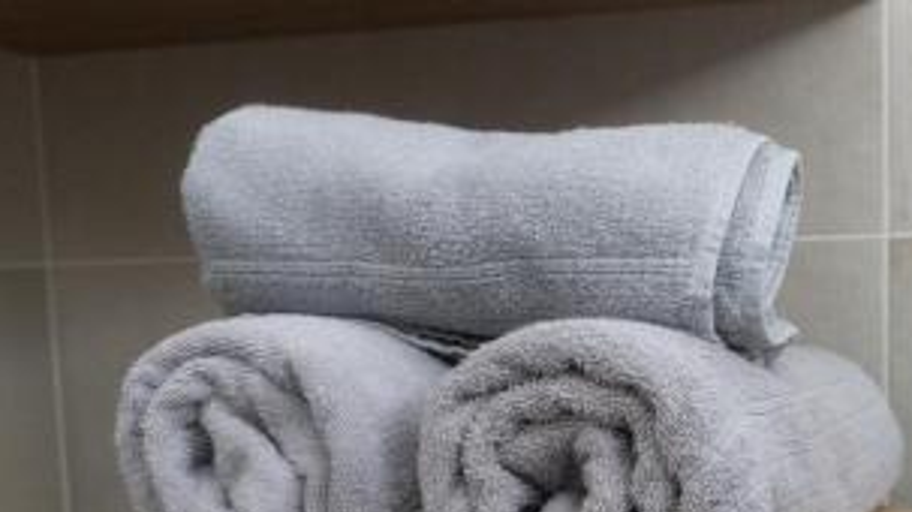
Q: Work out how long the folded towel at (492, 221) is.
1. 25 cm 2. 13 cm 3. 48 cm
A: 1
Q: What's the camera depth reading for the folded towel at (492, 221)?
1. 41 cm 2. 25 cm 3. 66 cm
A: 3
